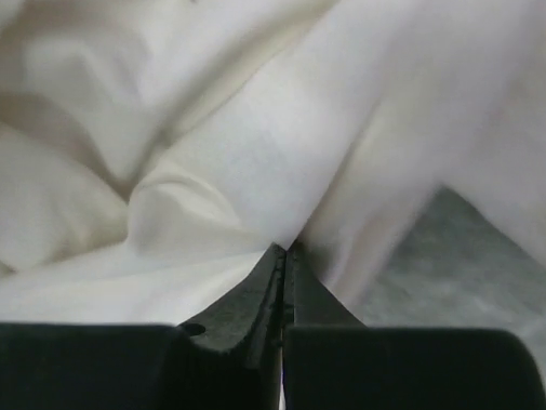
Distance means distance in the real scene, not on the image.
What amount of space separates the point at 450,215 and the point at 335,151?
2.50 inches

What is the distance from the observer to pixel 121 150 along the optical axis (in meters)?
0.153

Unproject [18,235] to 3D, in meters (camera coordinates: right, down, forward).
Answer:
(-0.096, 0.011, 0.167)

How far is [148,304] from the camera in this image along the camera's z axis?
16.9cm

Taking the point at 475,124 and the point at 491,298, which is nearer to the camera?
the point at 475,124

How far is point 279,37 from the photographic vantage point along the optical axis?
12.9 centimetres

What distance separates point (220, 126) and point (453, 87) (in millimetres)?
74

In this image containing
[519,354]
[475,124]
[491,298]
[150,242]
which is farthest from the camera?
[491,298]

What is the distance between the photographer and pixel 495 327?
185 millimetres

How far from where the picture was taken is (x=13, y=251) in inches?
6.73

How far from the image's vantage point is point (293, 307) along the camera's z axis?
0.293 ft

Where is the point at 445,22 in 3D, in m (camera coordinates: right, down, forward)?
(0.049, -0.052, 0.116)

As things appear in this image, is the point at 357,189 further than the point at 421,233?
No

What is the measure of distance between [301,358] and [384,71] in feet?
0.353

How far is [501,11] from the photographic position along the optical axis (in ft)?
0.375

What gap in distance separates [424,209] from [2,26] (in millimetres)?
155

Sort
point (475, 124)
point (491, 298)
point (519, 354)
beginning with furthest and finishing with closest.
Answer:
point (491, 298), point (475, 124), point (519, 354)

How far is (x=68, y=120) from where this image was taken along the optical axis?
0.504 feet

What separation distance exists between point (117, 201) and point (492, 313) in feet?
0.538

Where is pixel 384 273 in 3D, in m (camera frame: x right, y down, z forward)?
(0.048, 0.029, 0.180)

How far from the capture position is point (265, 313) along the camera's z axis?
87 mm

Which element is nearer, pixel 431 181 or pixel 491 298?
pixel 431 181

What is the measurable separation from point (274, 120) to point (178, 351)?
0.102 m
